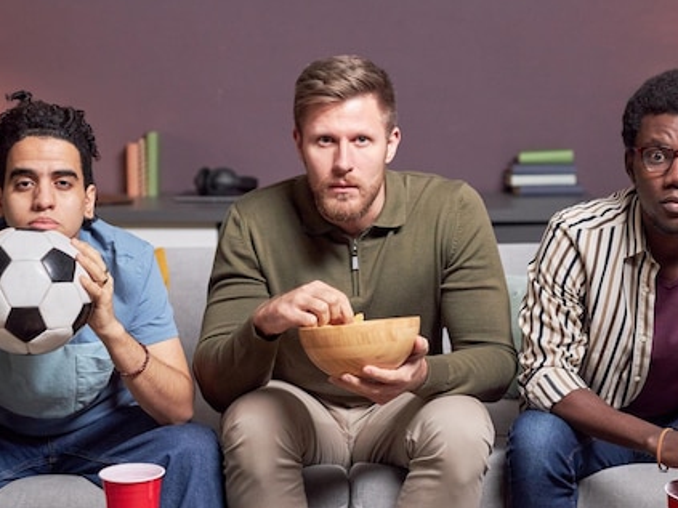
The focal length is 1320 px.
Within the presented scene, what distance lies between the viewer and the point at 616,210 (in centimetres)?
247

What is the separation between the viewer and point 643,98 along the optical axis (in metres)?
2.36

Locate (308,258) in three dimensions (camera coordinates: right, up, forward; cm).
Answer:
(-6, -1, 248)

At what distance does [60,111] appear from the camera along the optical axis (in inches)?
93.0

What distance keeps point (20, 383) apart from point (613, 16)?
289 cm

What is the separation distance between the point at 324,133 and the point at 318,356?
19.5 inches

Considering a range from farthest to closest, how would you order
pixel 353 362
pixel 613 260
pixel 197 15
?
pixel 197 15 → pixel 613 260 → pixel 353 362

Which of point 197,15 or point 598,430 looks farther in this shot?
point 197,15

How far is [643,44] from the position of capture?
458 cm

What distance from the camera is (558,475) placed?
7.45ft

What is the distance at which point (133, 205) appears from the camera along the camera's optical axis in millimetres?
4175

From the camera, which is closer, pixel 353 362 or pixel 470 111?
pixel 353 362

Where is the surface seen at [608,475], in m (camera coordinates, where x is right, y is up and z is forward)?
(0.48, -0.39, 2.35)

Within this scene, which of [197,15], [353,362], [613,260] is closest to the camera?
[353,362]

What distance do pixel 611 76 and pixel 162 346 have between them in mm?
2661

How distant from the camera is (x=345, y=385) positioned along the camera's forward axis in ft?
6.90

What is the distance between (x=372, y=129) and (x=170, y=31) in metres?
2.31

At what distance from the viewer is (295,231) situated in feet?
8.19

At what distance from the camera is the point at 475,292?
246 centimetres

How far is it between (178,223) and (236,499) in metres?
1.88

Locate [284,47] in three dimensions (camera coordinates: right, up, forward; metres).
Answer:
(-0.19, 0.71, 4.54)

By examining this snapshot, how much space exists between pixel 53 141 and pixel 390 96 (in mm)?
608

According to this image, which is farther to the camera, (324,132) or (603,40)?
(603,40)
